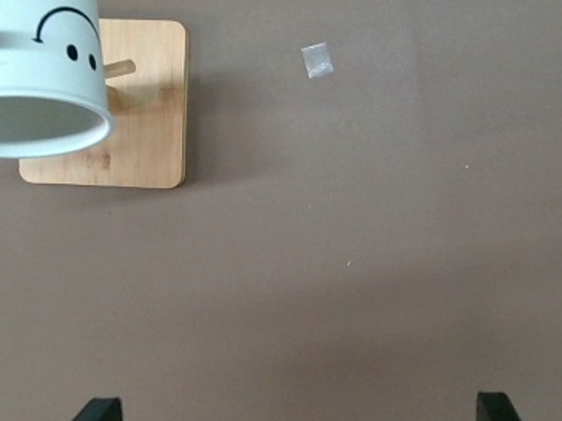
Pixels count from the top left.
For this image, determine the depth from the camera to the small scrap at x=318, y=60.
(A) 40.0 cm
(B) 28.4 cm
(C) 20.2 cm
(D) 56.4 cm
D
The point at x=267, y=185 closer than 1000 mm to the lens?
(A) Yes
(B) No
A
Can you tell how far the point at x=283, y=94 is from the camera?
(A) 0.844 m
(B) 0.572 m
B
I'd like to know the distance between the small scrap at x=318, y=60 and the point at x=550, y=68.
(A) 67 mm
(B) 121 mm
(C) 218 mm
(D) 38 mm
C
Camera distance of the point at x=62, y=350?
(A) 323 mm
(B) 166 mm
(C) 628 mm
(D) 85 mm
C
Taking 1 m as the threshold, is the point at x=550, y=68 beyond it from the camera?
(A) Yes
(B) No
B
